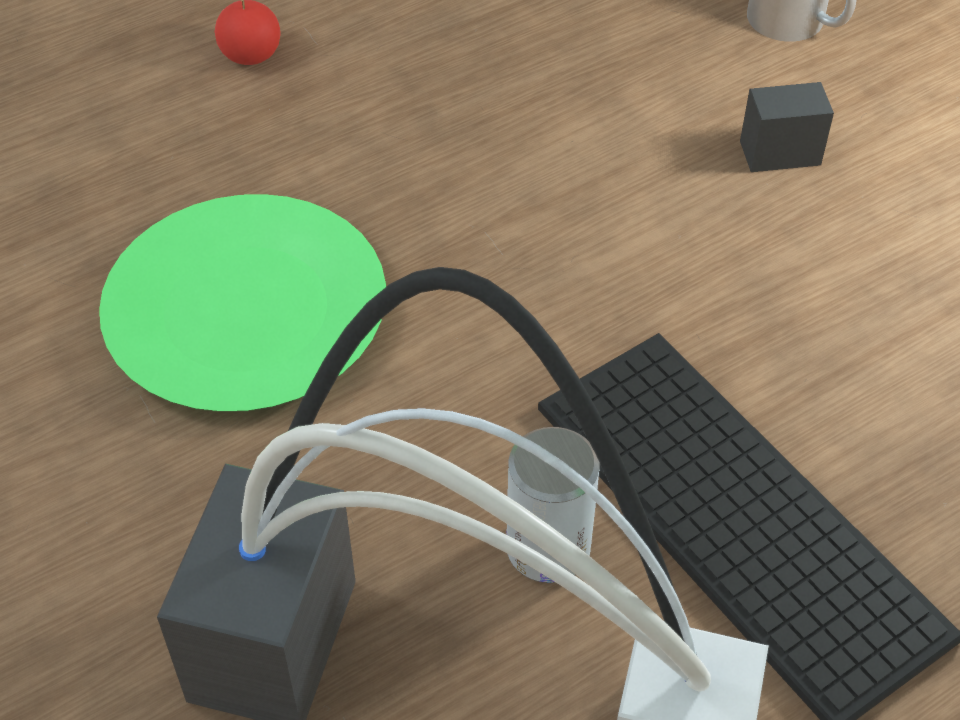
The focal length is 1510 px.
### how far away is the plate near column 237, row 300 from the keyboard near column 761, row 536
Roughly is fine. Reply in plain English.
The segment joining the keyboard near column 761, row 536 and the plate near column 237, row 300 has a length of 0.5 meters.

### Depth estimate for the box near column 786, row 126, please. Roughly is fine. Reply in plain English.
The box near column 786, row 126 lies at roughly 1.4 meters from the camera.

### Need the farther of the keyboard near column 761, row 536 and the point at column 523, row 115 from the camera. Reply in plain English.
Of the keyboard near column 761, row 536 and the point at column 523, row 115, the more distant from the viewpoint is the point at column 523, row 115.

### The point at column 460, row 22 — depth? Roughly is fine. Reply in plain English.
In camera coordinates, the point at column 460, row 22 has a depth of 1.6 meters.

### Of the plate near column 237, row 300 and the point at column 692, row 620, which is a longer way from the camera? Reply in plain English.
Out of the plate near column 237, row 300 and the point at column 692, row 620, the one further from the camera is the plate near column 237, row 300.

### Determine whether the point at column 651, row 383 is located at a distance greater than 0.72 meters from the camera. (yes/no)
yes

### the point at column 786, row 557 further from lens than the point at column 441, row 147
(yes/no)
no

